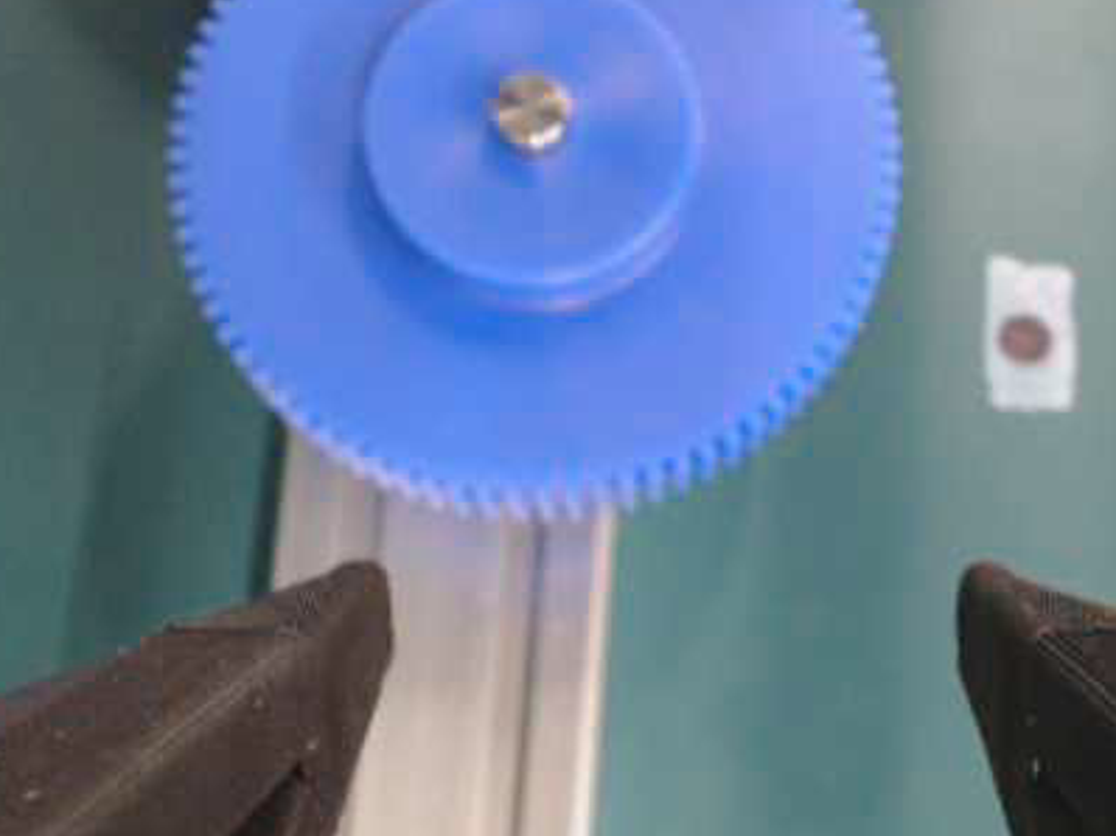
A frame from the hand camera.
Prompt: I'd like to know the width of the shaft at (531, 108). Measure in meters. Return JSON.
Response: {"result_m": 0.012}

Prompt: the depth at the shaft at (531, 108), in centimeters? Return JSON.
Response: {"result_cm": 28.7}

